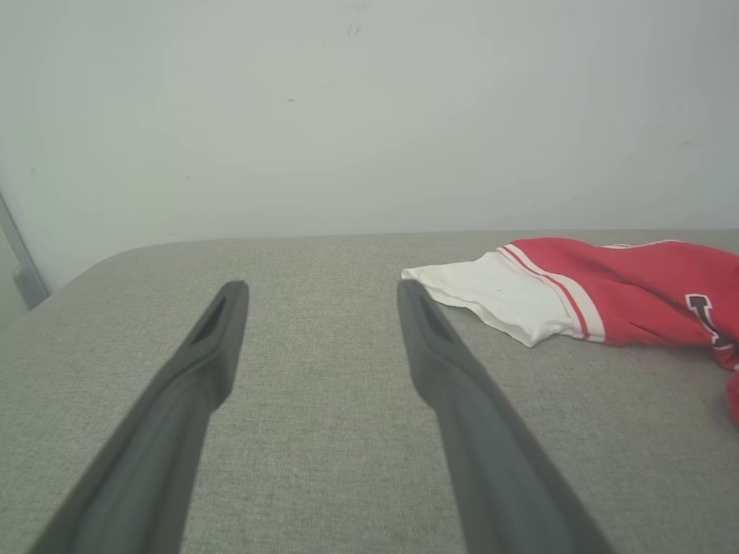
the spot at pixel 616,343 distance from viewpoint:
29.0 cm
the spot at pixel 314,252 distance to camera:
44.9 cm
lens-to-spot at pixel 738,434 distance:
23.1 cm
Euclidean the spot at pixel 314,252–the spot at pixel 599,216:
54.8 cm
